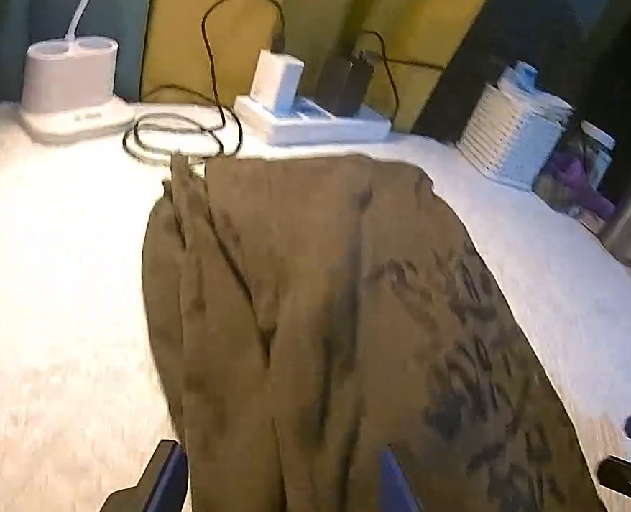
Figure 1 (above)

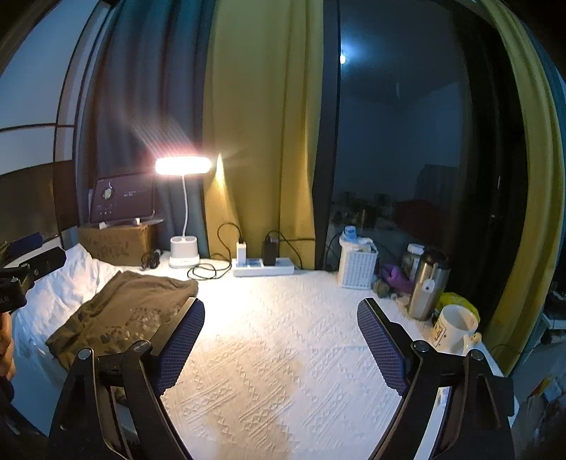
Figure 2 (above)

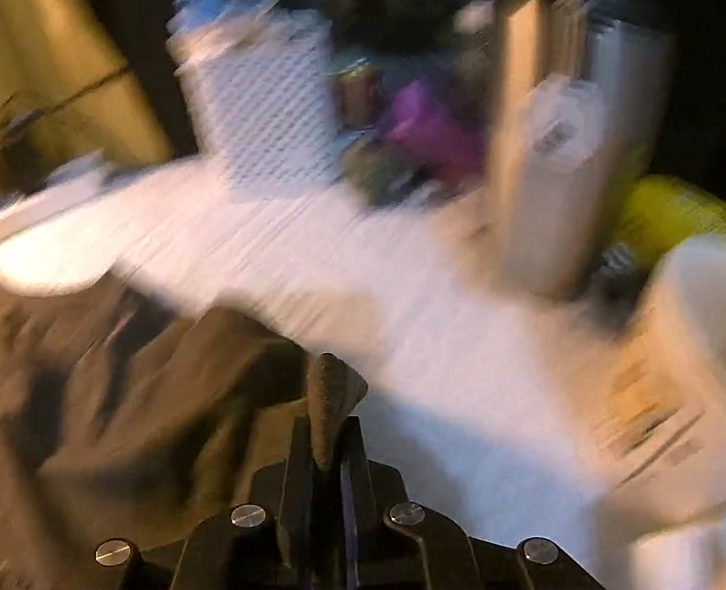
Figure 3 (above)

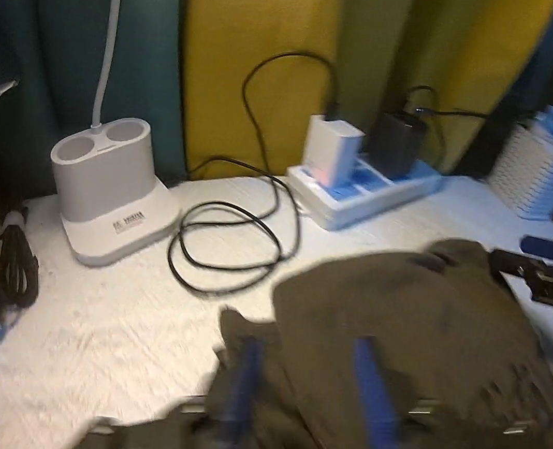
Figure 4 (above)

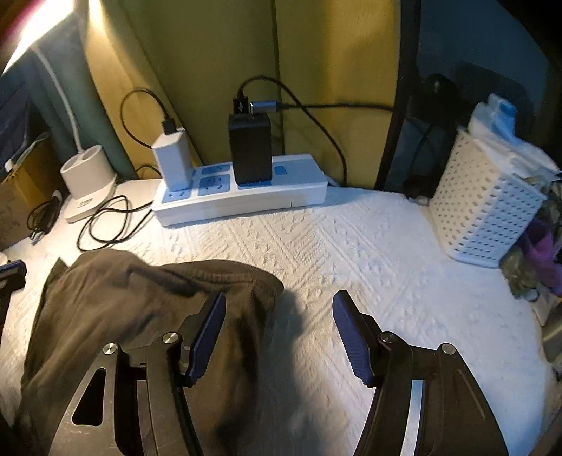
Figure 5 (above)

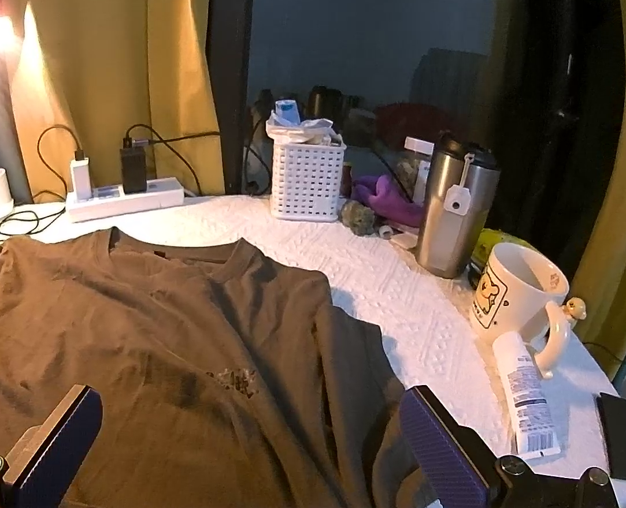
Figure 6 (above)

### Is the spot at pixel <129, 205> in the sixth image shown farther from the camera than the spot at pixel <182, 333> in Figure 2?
yes

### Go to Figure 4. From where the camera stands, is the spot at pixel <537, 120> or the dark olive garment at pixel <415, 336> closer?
dark olive garment at pixel <415, 336>

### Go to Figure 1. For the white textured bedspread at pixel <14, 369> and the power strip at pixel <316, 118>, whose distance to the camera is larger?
power strip

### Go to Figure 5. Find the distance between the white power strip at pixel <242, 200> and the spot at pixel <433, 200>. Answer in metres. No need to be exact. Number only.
0.23

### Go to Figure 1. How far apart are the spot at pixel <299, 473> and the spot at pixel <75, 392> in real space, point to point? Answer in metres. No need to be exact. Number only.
0.11

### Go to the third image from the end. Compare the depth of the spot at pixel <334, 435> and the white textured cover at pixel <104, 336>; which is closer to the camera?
spot at pixel <334, 435>

